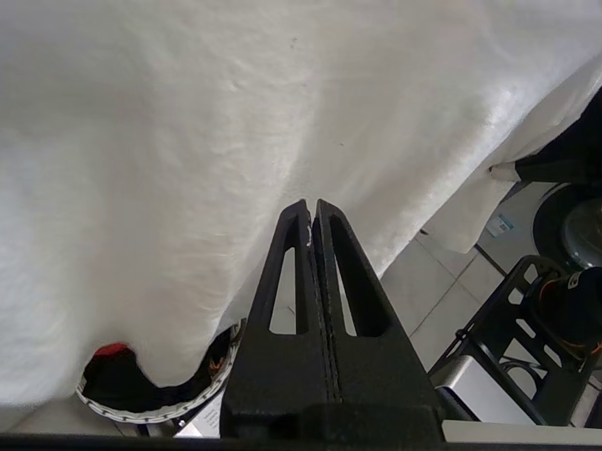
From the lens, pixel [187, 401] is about 82cm away.
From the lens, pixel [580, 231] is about 131cm away.
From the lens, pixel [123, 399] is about 78cm away.
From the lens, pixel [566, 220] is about 130cm away.
